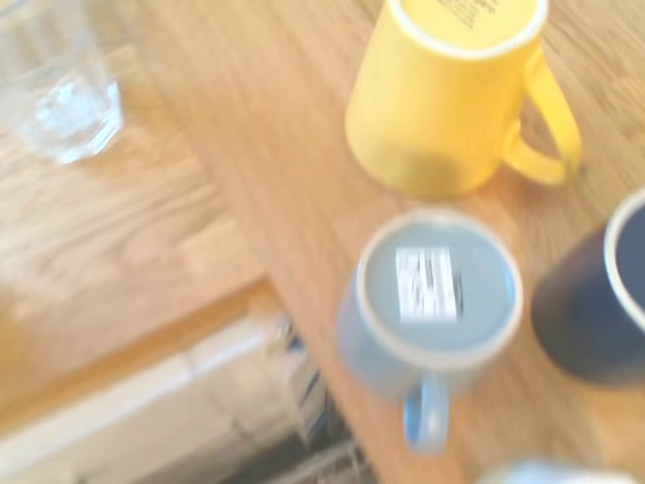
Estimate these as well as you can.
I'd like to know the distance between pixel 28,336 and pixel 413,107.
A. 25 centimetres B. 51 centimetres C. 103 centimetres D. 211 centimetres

A

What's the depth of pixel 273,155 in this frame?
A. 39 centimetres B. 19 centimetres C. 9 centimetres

A

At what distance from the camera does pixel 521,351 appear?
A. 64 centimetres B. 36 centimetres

B

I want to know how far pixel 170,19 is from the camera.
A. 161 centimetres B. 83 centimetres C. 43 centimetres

C

